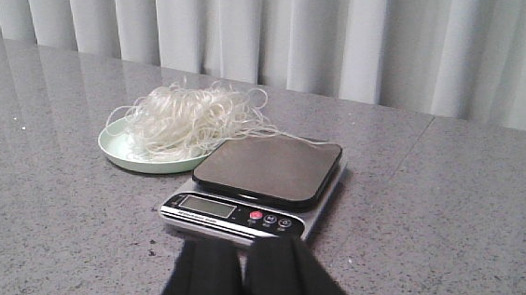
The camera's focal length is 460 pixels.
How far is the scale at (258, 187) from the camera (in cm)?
48.4
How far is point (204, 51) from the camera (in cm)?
95.7
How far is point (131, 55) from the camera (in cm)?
105.8
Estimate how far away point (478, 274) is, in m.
0.397
